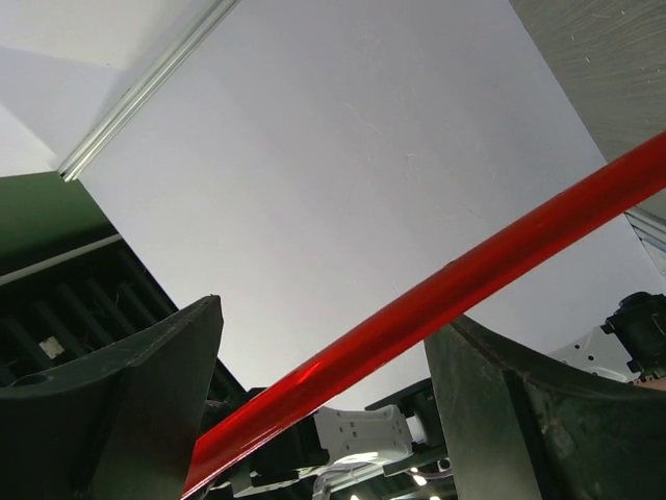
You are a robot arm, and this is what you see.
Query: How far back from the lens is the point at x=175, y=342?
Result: Approx. 10.3 centimeters
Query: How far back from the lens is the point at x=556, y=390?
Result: Approx. 6.5 centimeters
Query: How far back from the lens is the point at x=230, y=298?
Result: Approx. 99.4 centimeters
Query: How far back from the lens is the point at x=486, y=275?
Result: Approx. 9.6 centimeters
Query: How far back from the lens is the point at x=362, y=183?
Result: Approx. 82.4 centimeters
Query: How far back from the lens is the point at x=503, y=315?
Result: Approx. 84.4 centimeters
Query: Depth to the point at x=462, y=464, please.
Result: Approx. 10.5 centimeters
